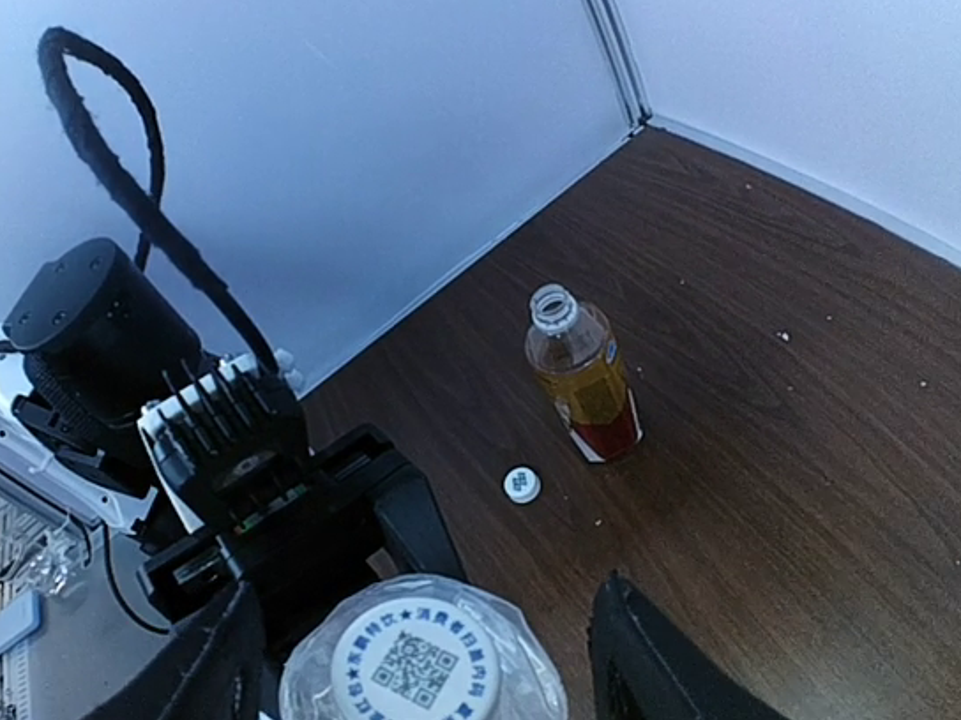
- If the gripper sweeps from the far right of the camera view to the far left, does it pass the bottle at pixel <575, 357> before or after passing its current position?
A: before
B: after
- A
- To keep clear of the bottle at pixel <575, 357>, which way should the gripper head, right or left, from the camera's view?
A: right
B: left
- B
